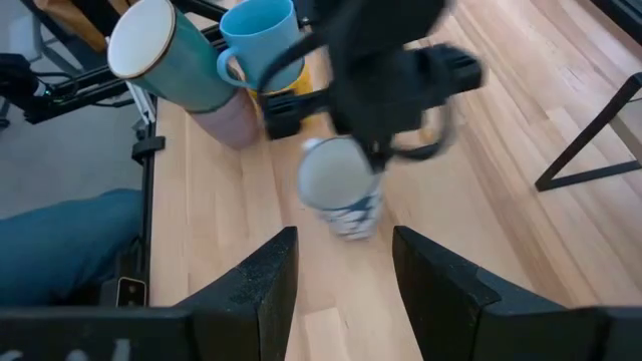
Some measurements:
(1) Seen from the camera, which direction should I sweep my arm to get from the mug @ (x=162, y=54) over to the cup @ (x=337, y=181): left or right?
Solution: right
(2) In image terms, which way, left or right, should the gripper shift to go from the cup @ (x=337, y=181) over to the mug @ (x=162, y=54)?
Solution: left
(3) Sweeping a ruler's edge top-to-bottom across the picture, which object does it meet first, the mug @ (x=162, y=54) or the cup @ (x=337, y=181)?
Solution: the mug
